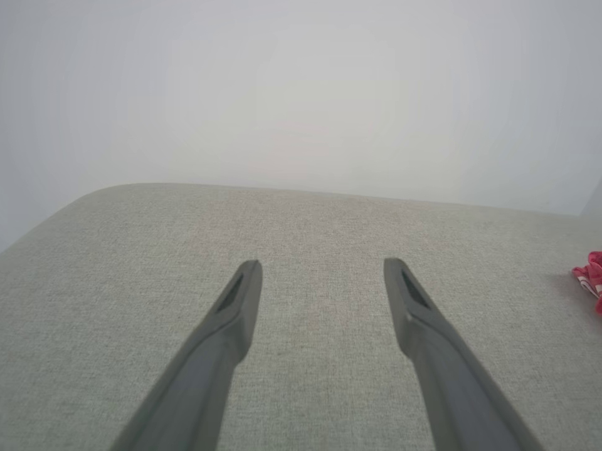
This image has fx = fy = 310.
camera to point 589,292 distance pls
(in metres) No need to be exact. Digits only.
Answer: 0.26
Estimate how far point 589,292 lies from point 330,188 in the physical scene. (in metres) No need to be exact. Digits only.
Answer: 0.47
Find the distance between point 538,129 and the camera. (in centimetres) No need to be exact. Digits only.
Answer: 59
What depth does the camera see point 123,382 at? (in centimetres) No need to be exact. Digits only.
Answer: 20
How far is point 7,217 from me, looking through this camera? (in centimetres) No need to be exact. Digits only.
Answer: 71
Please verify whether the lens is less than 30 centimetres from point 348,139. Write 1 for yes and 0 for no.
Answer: 0
